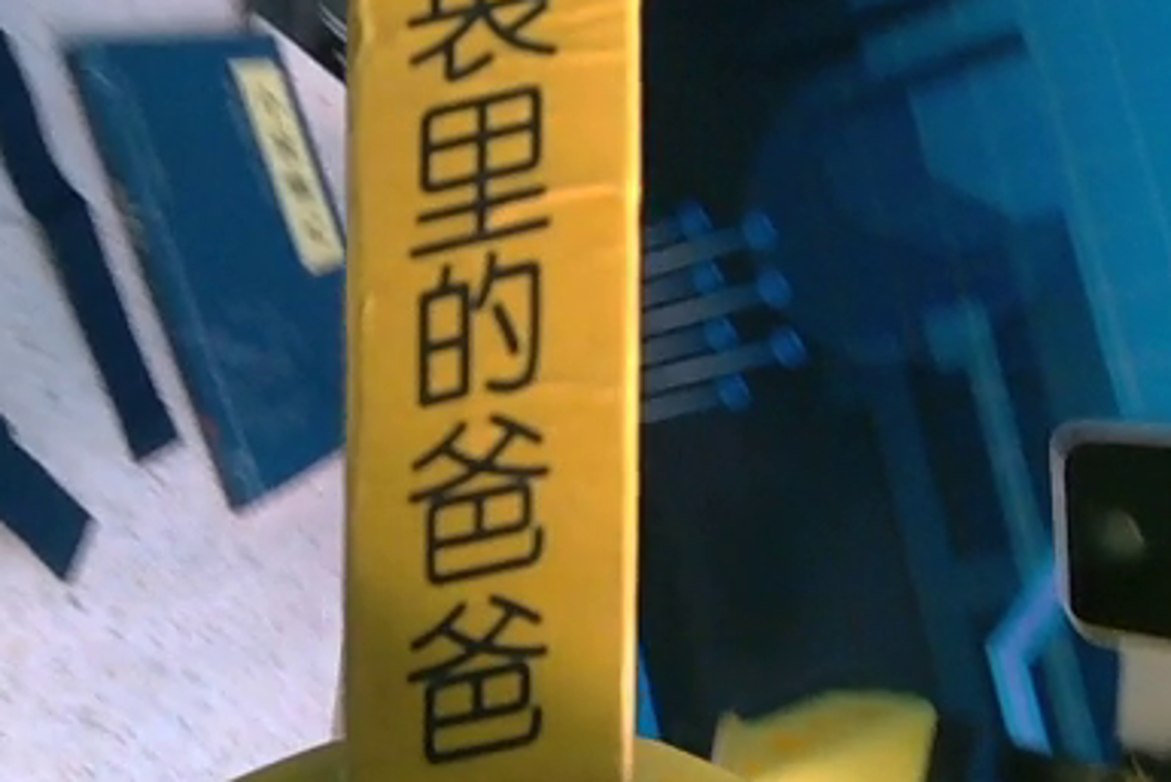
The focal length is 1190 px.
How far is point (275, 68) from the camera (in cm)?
53.6
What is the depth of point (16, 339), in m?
0.386
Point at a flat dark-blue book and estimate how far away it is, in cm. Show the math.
Location: (211, 254)
Opposite edges: (165, 35), (319, 461)
Size in the image = √((319 − 165)² + (461 − 35)²) = 453 px
Real size ≈ 18.4 cm
Depth = focal length × real size ÷ size in the image = 1190 × 18.4 ÷ 453 = 48.3 cm
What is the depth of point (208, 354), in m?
0.453
